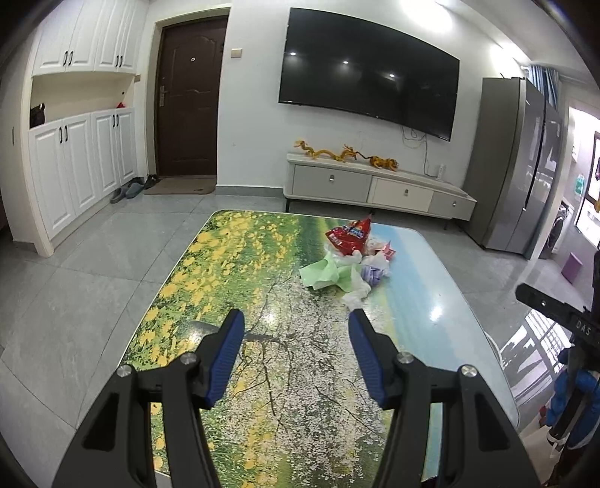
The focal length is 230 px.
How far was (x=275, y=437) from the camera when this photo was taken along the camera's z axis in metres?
0.181

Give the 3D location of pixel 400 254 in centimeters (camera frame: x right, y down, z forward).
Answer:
(24.4, 0.3, 50.3)

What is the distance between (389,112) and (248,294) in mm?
1866

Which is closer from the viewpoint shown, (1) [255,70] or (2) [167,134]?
(1) [255,70]

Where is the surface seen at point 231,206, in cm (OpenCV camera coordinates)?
(-51.6, -36.8, 176.4)

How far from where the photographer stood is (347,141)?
5.616 ft

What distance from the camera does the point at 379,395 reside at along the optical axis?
0.065 metres

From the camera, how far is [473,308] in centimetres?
100.9

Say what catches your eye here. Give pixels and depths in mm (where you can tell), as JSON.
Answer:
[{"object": "low drawer cabinet", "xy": [379, 186], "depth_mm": 1653}, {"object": "TV", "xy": [369, 71], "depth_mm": 1315}, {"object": "brown door", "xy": [189, 98], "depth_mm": 1912}, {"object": "fridge", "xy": [519, 161]}]

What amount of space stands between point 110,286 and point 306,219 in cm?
107.2

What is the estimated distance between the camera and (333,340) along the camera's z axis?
0.298 m

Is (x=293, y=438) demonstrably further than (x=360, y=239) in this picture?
No

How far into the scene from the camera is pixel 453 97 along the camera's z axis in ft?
4.439

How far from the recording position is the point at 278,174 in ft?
6.152

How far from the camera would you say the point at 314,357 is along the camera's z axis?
0.898ft

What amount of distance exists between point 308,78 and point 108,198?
6.899 feet

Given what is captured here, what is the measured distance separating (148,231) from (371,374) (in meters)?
1.667

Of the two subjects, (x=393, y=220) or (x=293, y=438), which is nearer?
(x=293, y=438)
